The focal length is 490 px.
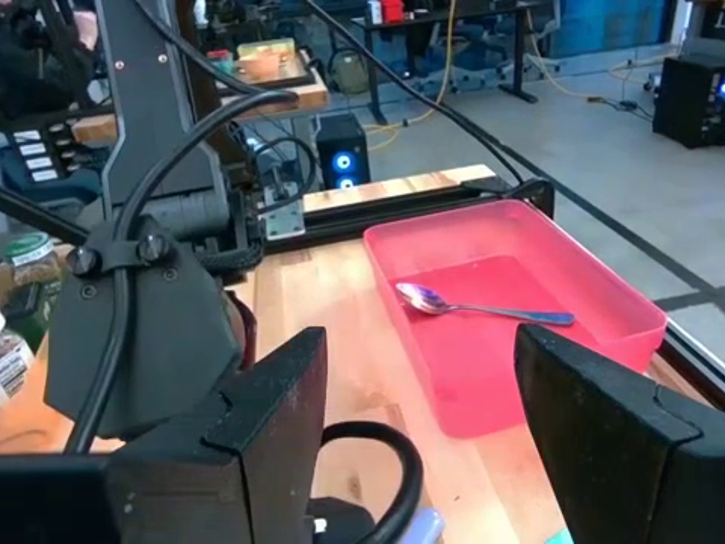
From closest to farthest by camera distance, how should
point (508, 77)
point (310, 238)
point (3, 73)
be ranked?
point (310, 238) < point (3, 73) < point (508, 77)

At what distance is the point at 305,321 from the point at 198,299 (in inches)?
13.51

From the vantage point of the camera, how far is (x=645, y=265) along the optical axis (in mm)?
1973

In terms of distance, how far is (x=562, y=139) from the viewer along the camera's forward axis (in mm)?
3399

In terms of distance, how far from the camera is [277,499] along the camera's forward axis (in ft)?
0.240

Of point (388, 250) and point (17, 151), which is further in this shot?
point (17, 151)

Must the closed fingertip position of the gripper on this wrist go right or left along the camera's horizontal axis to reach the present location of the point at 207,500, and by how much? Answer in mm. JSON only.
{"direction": "left", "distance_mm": 32}

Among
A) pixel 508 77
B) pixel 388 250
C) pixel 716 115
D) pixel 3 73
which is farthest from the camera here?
pixel 508 77

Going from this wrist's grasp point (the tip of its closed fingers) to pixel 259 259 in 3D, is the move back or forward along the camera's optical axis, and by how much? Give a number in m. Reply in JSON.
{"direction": "forward", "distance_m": 0.162}

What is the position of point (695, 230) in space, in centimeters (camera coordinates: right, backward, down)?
(152.7, -216.2, -19.1)

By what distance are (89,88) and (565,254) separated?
1749 millimetres

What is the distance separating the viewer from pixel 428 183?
793 mm

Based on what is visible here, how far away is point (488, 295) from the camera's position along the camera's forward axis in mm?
528

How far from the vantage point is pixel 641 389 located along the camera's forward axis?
75 millimetres

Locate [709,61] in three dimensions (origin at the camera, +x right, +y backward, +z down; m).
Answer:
(2.142, -2.898, -1.303)

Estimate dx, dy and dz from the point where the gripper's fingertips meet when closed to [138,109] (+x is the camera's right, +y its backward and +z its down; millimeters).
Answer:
(-133, -152, -103)

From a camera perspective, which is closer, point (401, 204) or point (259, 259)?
point (259, 259)

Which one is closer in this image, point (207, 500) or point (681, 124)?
point (207, 500)

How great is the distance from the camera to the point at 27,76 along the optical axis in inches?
65.27

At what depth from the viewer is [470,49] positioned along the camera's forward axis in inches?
181.13

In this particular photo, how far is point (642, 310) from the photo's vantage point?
39.0 centimetres

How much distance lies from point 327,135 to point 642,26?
438.4 cm

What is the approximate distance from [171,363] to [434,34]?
477.3cm

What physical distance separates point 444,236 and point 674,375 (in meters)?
0.282

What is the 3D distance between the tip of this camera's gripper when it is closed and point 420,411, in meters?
0.312

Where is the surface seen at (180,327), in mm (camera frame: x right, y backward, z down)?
(-68, -188, 21)

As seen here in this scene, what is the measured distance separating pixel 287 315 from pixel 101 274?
0.355 metres
